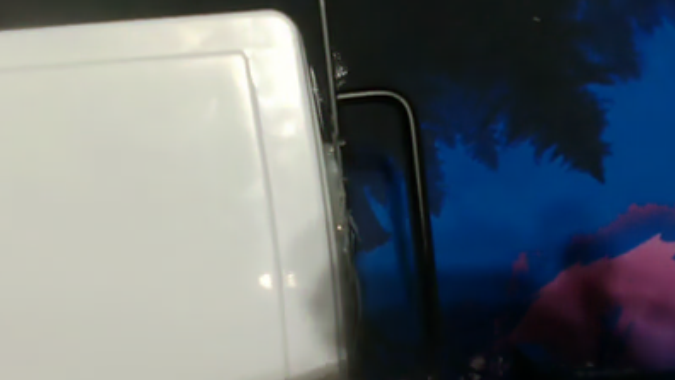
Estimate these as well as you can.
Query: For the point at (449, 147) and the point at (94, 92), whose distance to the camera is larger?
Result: The point at (449, 147)
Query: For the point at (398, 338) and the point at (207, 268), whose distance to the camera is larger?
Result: The point at (398, 338)
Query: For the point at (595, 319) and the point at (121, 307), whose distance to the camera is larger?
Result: The point at (595, 319)
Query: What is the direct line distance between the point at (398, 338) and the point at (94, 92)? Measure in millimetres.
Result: 251 millimetres
